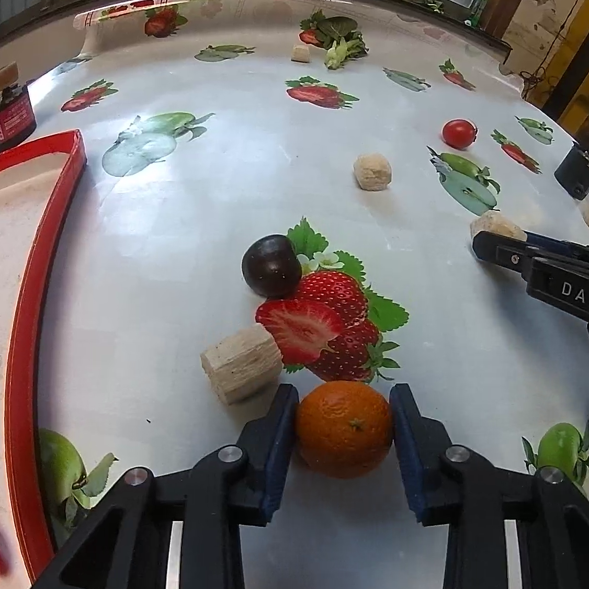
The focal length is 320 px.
**Is a gripper opening of 2.3 inches too small to fit around the dark plum? Return a boolean.**
False

**Which vertical direction in the frame gets the dark plum over to the small round orange at <344, 429>?**
Down.

